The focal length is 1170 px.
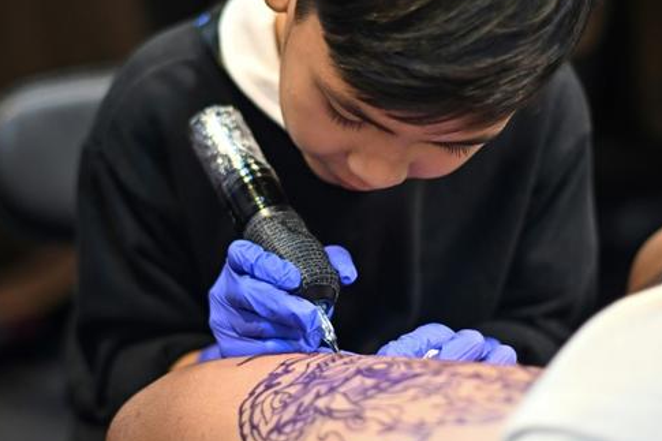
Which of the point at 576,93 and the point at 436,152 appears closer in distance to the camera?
the point at 436,152

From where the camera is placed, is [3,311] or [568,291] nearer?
[568,291]

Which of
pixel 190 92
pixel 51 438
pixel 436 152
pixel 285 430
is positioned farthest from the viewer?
pixel 51 438

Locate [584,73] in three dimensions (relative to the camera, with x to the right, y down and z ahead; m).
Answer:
(0.47, -0.27, 2.18)

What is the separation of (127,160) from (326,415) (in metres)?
0.37

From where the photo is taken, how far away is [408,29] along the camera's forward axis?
0.65m

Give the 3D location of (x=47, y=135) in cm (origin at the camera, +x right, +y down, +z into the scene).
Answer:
(-30, -9, 122)

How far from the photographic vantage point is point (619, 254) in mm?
2222

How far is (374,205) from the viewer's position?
94 cm

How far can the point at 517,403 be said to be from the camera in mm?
546

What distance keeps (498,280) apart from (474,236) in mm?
42

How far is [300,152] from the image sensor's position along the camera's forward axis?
90cm

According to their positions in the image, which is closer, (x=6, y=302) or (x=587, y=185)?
(x=587, y=185)

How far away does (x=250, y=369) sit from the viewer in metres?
0.71

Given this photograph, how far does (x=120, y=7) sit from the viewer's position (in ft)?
6.93

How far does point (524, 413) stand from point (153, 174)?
1.60 ft

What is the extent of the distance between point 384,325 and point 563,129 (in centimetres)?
22

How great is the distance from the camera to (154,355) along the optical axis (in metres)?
0.92

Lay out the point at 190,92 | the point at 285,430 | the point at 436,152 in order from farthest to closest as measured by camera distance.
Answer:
the point at 190,92
the point at 436,152
the point at 285,430

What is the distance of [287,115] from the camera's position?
0.78m

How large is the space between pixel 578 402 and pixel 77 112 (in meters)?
0.83

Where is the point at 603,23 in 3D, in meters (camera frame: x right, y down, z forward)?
(0.49, -0.35, 2.11)

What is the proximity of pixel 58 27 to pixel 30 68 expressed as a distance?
0.29ft
